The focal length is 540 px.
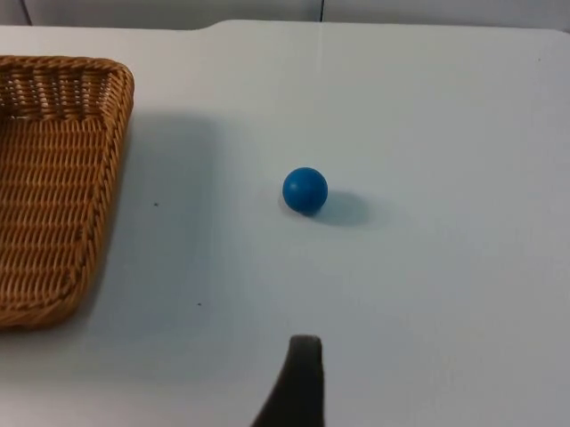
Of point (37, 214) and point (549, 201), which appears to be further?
point (549, 201)

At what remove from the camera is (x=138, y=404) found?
402 millimetres

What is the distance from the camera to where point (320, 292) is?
1.546 feet

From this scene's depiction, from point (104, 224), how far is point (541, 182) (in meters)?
0.434

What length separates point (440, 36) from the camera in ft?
2.418

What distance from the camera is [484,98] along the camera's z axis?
655mm

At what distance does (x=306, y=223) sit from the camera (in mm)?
519

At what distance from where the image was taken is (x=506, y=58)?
71.2cm

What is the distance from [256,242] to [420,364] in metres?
0.178

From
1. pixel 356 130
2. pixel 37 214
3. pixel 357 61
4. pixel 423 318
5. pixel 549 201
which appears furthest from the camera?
pixel 357 61

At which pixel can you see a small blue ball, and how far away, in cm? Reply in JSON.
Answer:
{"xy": [305, 189], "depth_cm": 49.8}

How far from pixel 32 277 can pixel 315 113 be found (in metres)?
0.344

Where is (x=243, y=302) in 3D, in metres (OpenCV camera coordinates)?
(-0.034, 0.063, 0.460)

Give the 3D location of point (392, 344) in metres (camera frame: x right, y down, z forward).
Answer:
(0.088, 0.094, 0.443)

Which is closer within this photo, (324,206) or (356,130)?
(324,206)

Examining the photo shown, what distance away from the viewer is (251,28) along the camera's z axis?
28.62 inches

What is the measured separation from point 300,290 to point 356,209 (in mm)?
112

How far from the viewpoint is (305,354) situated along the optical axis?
105 mm
